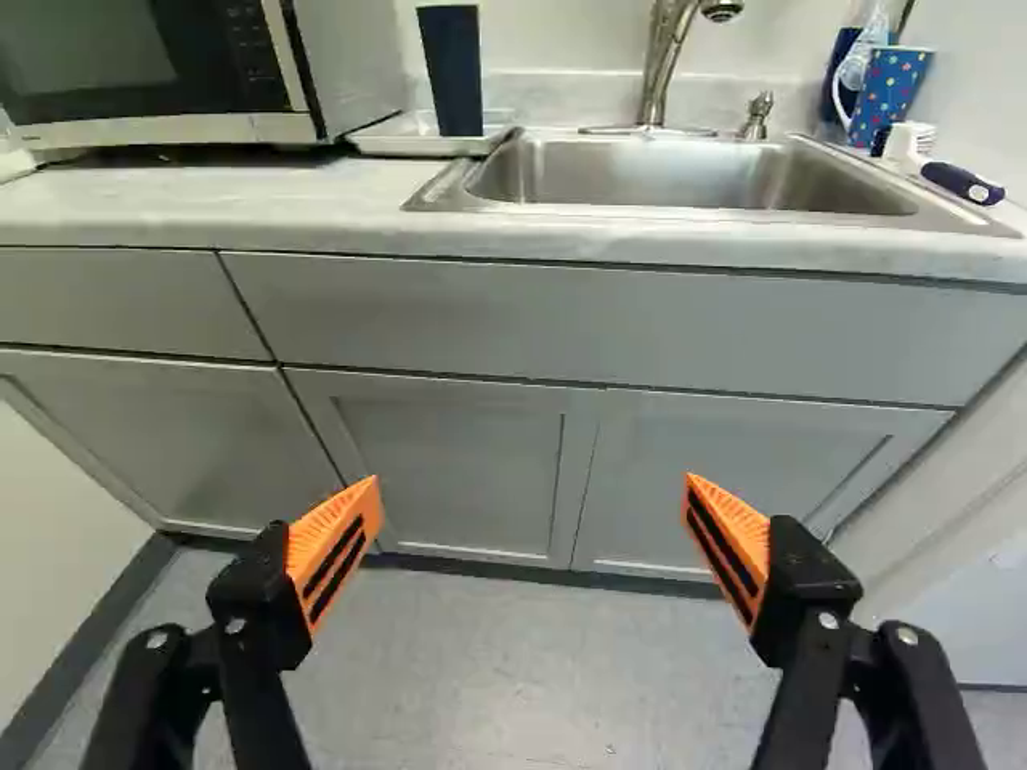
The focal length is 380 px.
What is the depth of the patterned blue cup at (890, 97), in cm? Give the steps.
True span ≈ 7.8 cm
Edges: (863, 86), (908, 105)
Apparent span = √((908 - 863)² + (105 - 86)²) = 49 px
Distance = focal length · true span / apparent span = 380 · 7.8 / 49 = 60.5 cm
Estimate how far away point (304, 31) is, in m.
0.447
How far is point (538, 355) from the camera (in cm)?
47.8
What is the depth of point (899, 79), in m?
0.571
